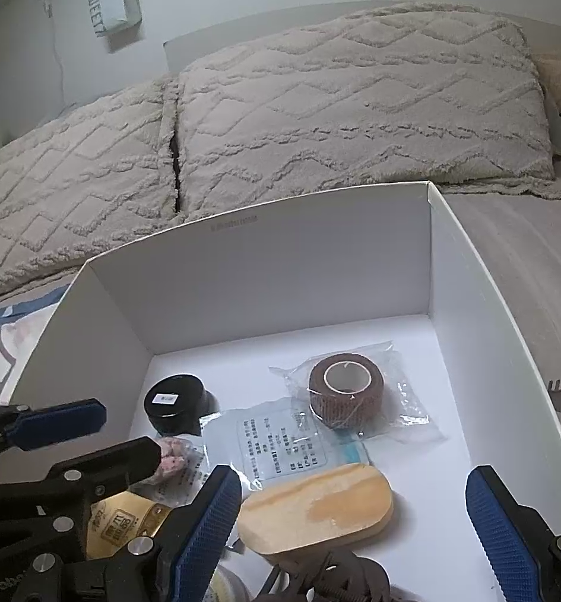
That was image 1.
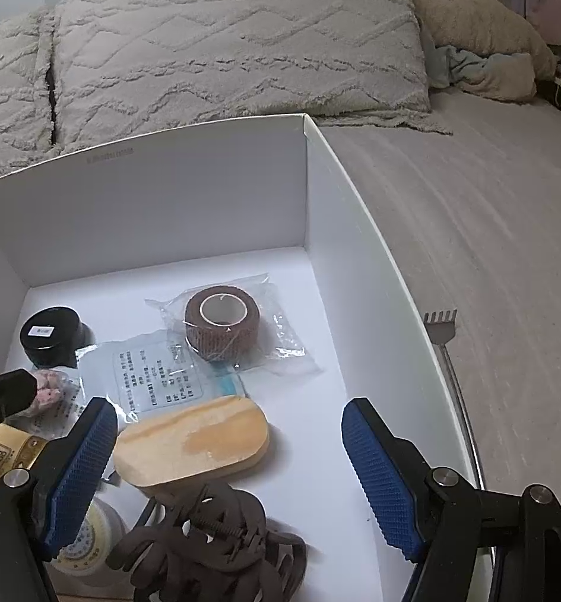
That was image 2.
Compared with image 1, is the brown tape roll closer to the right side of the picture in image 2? no
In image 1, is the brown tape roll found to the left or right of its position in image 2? right
